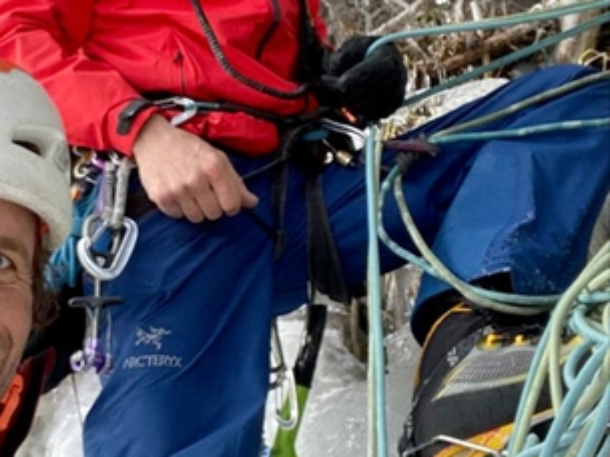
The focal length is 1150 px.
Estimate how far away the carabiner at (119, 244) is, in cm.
238.1
